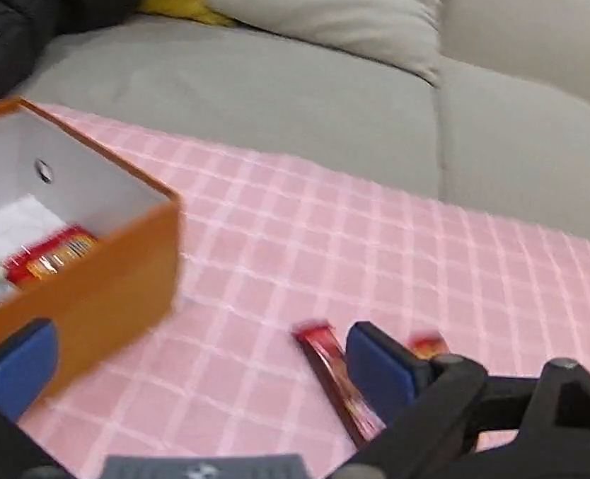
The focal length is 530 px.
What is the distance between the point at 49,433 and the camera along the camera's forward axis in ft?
1.02

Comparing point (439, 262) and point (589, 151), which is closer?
point (439, 262)

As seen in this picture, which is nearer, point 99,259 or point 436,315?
point 99,259

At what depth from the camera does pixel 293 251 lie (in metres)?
0.50

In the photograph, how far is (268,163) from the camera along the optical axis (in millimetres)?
618

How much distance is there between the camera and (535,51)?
1070 millimetres

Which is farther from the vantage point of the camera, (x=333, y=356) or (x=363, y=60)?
(x=363, y=60)

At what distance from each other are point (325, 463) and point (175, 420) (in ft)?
0.35

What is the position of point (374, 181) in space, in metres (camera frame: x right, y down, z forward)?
(0.099, -0.070, 0.645)

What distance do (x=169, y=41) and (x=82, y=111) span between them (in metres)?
0.26

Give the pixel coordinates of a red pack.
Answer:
[52,257]

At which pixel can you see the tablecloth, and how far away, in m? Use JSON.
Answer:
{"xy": [353, 235], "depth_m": 0.541}

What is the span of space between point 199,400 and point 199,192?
24.9 centimetres

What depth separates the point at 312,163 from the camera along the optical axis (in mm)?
652

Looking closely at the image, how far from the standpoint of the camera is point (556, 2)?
1048mm

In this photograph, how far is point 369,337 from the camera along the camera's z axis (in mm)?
120

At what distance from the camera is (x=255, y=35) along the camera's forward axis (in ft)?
2.94

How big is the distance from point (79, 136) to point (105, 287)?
141 millimetres

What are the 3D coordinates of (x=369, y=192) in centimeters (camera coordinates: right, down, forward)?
(8.8, -5.5, 62.0)

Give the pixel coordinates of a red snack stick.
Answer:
[335, 379]
